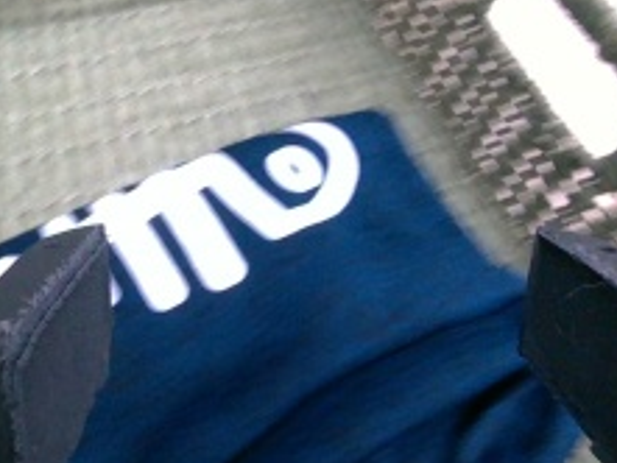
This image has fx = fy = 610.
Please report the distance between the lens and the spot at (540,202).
280mm
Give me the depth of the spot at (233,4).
343mm
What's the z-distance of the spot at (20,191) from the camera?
263mm
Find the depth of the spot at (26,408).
69mm
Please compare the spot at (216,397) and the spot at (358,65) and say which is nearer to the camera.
The spot at (216,397)
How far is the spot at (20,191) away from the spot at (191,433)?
135mm
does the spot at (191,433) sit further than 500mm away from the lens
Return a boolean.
False
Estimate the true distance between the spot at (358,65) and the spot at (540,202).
124mm
